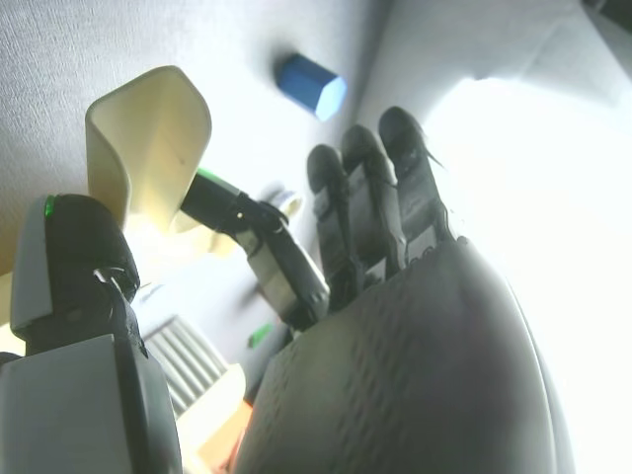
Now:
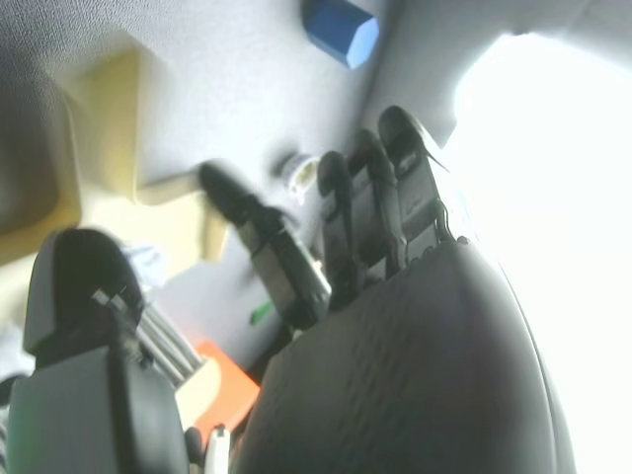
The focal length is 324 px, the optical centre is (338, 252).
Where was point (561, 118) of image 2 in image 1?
[525, 151]
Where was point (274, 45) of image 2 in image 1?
[250, 105]
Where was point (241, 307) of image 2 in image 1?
[239, 333]
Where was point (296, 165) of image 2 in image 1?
[282, 201]
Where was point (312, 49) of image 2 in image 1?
[288, 103]
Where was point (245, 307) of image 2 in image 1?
[243, 333]
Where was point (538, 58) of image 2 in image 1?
[498, 99]
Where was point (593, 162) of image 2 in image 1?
[560, 191]
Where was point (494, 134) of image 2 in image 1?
[466, 166]
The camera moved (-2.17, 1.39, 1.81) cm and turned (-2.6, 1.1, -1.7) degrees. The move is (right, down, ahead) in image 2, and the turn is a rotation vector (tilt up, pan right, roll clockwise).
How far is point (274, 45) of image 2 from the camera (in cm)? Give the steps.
Match in image 1: (250, 105)
Lens distortion: small
With the camera's turn undone = (250, 105) rotated by (2.6, -1.1, 1.7) degrees = (246, 83)
Parallax in y = 83 − 45 = 38 px
Pixels from centre = 83 − 252 = -169 px
Depth = (focal length × move down − pixels from centre × move ahead) ÷ parallax = (324 × 1.39 − (-169) × 1.81) ÷ 38 = (450.36 − (-305.89)) ÷ 38 = 756.25 ÷ 38 = 19.9 cm
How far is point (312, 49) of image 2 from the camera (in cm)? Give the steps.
Match in image 1: (288, 103)
Lens distortion: small
With the camera's turn undone = (288, 103) rotated by (2.6, -1.1, 1.7) degrees = (285, 83)
Parallax in y = 83 − 49 = 34 px
Pixels from centre = 83 − 252 = -169 px
Depth = (focal length × move down − pixels from centre × move ahead) ÷ parallax = (324 × 1.39 − (-169) × 1.81) ÷ 34 = (450.36 − (-305.89)) ÷ 34 = 756.25 ÷ 34 = 22.2 cm
